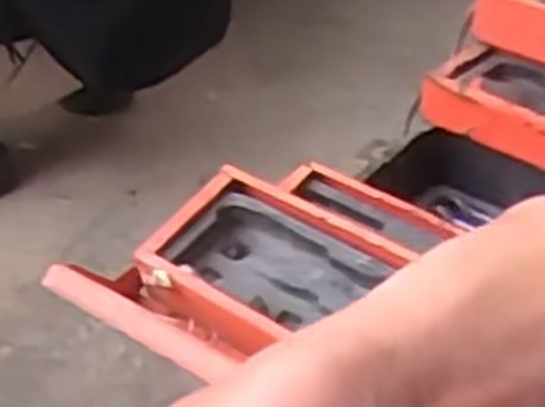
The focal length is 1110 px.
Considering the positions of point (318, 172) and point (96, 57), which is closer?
point (318, 172)

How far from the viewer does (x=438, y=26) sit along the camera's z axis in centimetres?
128.8

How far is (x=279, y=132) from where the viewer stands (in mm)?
1151

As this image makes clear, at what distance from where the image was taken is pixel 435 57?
1.26 meters

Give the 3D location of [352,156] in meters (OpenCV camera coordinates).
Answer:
(0.081, -0.047, 1.123)

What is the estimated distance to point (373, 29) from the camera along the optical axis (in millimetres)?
1291

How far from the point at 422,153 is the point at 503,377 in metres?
0.72

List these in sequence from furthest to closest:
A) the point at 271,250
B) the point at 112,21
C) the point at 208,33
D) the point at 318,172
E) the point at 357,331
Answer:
the point at 208,33
the point at 112,21
the point at 318,172
the point at 271,250
the point at 357,331

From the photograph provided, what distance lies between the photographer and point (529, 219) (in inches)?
11.18

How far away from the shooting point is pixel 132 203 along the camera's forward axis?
104.1cm

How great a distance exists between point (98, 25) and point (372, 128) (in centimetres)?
35.1

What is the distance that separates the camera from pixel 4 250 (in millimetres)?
993

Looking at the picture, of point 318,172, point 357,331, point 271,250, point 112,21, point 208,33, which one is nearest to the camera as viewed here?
point 357,331

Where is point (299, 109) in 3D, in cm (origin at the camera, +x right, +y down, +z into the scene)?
(2.8, -9.9, 117.9)

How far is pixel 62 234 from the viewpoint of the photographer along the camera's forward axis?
3.349 feet

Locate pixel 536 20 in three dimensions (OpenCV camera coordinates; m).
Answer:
(0.224, -0.156, 0.953)

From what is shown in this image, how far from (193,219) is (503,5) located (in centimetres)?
37.6

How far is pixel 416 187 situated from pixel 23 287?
0.36m

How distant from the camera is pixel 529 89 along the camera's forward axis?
3.122 ft

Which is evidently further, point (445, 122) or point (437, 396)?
point (445, 122)

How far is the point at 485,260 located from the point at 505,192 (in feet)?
2.30

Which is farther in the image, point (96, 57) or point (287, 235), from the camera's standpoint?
point (96, 57)

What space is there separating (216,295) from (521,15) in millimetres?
422
